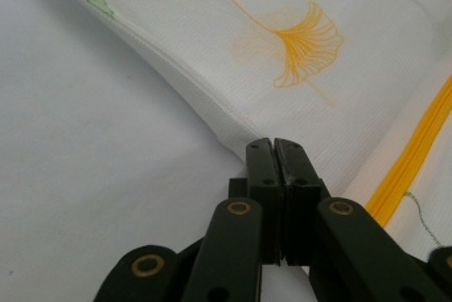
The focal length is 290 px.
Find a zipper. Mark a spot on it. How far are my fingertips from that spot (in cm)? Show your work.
Where the fingertips would meet: at (268, 164), depth ≈ 11.2 cm
Zipper: at (382, 205), depth ≈ 12.9 cm
Forward = object depth − fingertip depth = 12.9 − 11.2 = 1.7 cm
Right of the fingertips ≈ 5.3 cm
Down from the fingertips ≈ 1.9 cm
Straight-line distance = √(forward² + right² + down²) = √(1.7² + 5.3² + 1.9²) = 5.9 cm
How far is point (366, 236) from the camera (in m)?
0.06
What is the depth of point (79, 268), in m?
0.10
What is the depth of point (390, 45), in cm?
15.5
